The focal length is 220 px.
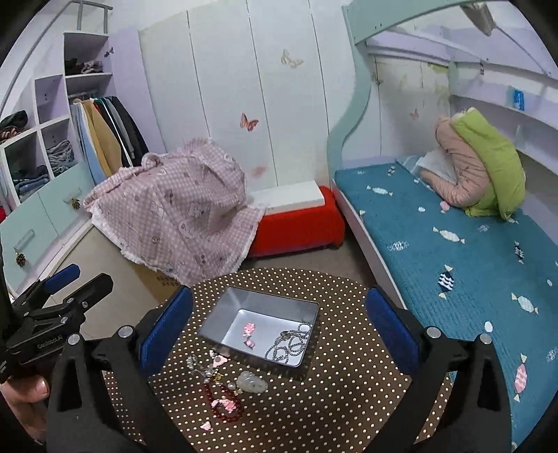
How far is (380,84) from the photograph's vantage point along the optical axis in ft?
3.657

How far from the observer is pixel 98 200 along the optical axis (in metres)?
0.772

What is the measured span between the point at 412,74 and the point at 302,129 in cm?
97.5

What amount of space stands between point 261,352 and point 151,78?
162.9 cm

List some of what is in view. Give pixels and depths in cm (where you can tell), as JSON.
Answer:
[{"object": "silver-grey tin", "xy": [223, 314], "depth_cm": 30.3}, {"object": "dark red bead bracelet", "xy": [223, 404]}, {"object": "bed", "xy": [453, 251], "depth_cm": 66.9}, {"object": "pale whitish-green pendant", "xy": [252, 382], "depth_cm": 23.5}, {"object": "pink charm", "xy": [248, 335], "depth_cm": 30.3}, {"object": "silver chain", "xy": [291, 343]}]

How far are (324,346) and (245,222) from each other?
1052mm

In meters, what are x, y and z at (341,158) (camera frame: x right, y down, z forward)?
(0.441, -0.476, 1.410)

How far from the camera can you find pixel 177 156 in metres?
1.029

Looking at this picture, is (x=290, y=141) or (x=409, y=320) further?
(x=290, y=141)

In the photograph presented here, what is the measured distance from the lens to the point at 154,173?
0.829 meters

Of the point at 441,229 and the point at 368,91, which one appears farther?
the point at 368,91

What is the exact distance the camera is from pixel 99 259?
749 millimetres

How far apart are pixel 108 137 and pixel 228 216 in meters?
0.885

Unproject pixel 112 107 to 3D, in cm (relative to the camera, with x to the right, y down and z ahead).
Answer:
(-102.9, -73.7, 87.1)

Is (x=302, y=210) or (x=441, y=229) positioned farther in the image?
(x=302, y=210)

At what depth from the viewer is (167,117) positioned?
1.192m

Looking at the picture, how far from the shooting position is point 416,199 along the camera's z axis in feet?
3.326

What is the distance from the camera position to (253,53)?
3.320ft
